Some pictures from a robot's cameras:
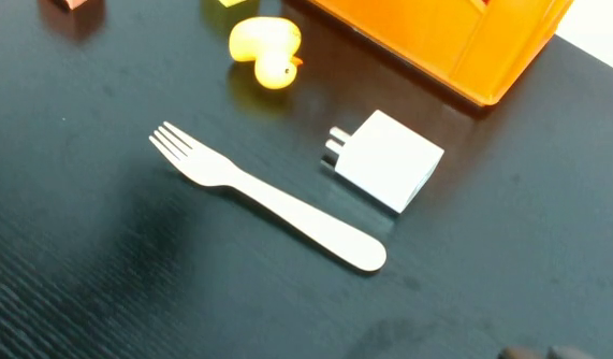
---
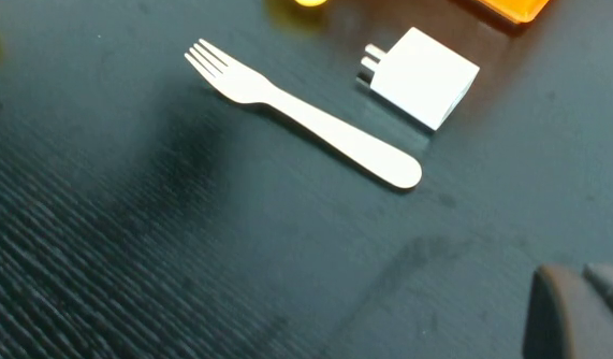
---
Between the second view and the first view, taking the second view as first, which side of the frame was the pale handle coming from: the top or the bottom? the top
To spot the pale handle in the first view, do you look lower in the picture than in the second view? yes
